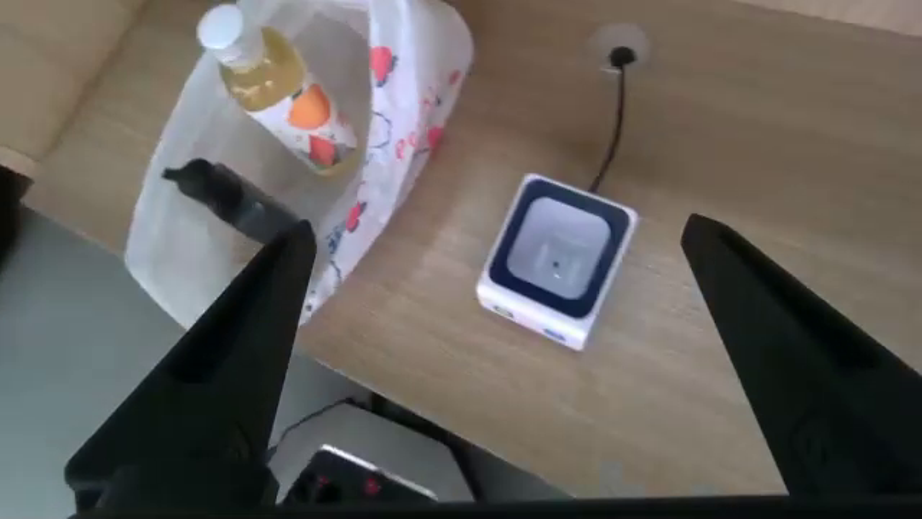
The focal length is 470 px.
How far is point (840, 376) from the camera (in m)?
0.072
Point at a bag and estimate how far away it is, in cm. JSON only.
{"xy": [385, 49], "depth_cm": 38.1}
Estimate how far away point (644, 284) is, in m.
0.402
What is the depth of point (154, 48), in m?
0.610
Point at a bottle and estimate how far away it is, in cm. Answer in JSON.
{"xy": [274, 87], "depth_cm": 36.9}
